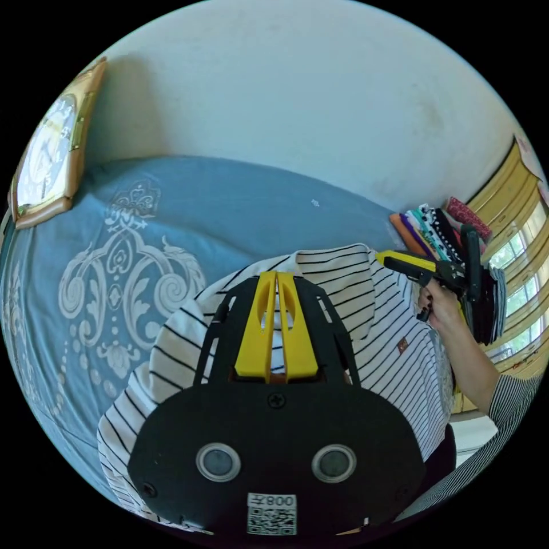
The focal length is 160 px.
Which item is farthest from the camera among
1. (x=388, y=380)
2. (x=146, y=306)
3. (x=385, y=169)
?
(x=385, y=169)

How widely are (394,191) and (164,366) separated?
1200 millimetres

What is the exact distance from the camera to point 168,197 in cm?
29.6

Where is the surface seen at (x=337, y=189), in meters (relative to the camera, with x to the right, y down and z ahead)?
(0.265, -0.394, 0.605)

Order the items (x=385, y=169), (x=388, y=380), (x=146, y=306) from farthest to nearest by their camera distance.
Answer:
1. (x=385, y=169)
2. (x=388, y=380)
3. (x=146, y=306)

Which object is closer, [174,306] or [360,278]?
[174,306]

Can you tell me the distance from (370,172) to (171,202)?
825mm

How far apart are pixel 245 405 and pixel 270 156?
63.8 centimetres

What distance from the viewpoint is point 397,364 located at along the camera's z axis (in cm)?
32.5

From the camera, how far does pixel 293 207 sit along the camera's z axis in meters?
0.420

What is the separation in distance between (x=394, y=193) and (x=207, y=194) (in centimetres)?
101.3

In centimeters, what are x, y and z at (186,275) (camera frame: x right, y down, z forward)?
(-15.2, -0.7, 24.7)

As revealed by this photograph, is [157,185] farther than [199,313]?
Yes

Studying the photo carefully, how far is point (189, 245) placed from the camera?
27.0 centimetres

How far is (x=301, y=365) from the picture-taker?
64 millimetres

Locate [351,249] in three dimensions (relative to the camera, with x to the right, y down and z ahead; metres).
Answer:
(0.217, -0.089, 0.429)

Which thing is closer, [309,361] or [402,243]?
[309,361]

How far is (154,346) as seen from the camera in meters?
0.168

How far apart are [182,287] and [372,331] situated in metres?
0.412

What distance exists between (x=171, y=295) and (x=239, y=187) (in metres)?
0.322

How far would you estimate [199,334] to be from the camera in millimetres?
200

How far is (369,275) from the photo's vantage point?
409mm

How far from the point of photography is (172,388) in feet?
0.491
